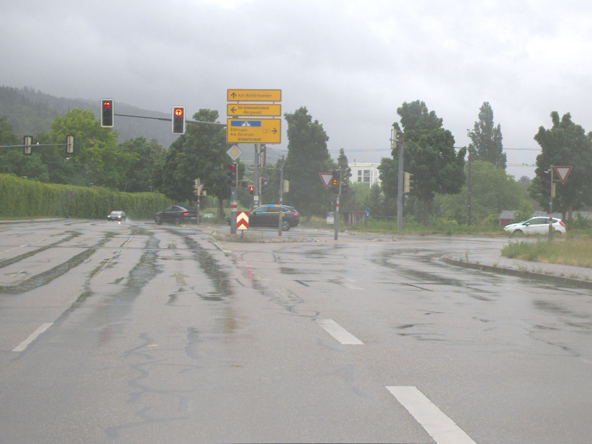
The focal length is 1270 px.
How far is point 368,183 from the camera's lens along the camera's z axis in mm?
60066

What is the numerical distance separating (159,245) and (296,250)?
649 centimetres

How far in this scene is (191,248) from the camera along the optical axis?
60120mm

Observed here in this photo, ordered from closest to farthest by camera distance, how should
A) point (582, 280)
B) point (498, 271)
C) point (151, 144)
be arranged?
point (582, 280) < point (498, 271) < point (151, 144)

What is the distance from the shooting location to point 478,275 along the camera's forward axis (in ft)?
120

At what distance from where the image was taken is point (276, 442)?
813 cm

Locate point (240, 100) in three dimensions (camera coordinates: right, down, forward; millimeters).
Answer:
(-2650, -5737, 60237)

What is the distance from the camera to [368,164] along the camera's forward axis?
6003 centimetres

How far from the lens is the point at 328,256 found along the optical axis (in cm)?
6028

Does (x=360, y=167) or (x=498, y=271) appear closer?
(x=498, y=271)

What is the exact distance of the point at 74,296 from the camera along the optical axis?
20158 millimetres

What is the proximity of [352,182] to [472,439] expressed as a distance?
51839 mm

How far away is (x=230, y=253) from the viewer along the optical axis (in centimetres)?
6037

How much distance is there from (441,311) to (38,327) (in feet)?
20.1

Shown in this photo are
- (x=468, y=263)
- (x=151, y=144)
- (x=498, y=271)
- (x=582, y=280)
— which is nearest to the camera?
(x=582, y=280)

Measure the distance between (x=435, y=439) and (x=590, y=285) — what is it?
19.0 meters

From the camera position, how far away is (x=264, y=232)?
174 ft

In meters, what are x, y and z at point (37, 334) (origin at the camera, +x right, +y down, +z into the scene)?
(-2.92, 1.27, 14.39)

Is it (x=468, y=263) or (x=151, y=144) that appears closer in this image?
(x=468, y=263)

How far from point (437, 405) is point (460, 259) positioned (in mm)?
30218

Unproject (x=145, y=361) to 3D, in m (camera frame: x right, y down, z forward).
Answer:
(-1.43, 1.32, 12.13)

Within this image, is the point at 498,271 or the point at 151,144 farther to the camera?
the point at 151,144

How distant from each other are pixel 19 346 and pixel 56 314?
369cm
